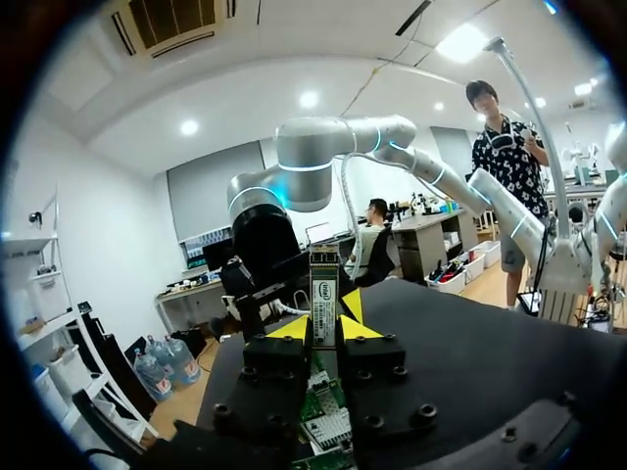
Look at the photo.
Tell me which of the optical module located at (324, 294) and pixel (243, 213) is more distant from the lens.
pixel (243, 213)
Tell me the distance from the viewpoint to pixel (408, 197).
3.31 metres
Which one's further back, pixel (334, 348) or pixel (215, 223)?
pixel (215, 223)
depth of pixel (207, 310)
2.83 metres
